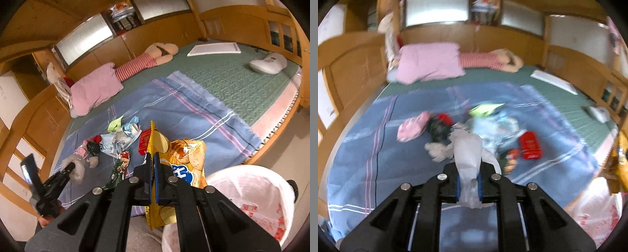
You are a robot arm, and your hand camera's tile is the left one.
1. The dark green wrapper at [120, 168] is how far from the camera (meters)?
Its depth is about 0.355 meters.
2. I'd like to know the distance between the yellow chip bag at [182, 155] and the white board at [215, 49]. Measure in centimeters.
Straight line: 112.8 centimeters.
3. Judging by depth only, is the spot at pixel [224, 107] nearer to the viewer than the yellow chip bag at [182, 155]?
no
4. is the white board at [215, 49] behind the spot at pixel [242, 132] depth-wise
yes
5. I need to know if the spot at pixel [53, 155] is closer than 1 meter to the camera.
yes
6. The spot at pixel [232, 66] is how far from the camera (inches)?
Estimated at 21.1 inches.
